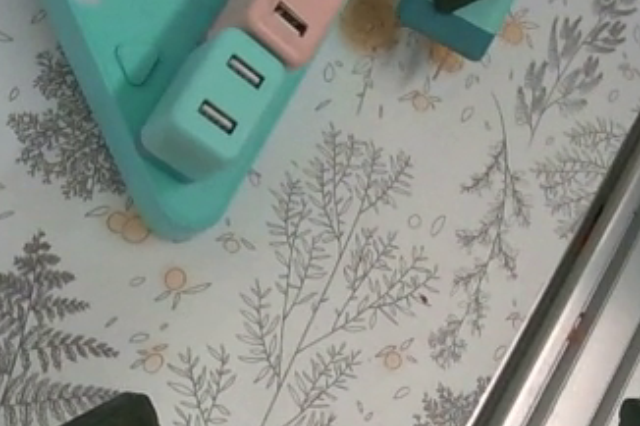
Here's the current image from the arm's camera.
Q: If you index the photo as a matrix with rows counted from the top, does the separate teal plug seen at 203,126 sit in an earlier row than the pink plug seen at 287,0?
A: no
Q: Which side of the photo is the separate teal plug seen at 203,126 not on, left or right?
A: right
